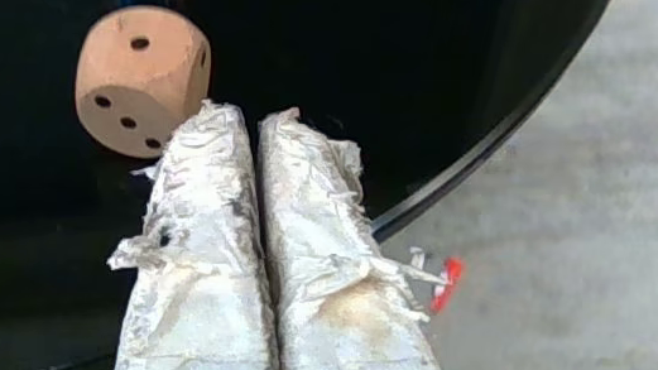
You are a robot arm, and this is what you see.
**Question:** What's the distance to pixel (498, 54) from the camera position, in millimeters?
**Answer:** Depth: 415 millimeters.

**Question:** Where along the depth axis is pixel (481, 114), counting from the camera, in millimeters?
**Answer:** Roughly 392 millimeters from the viewpoint.

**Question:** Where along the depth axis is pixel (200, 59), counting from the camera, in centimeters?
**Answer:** Close to 34.3 centimeters.

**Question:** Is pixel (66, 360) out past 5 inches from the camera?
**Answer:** yes

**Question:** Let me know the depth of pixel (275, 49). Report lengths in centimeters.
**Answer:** Pixel (275, 49) sits about 40.7 centimeters away.

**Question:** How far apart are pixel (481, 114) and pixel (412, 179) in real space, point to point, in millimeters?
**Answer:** Around 53 millimeters, point to point.

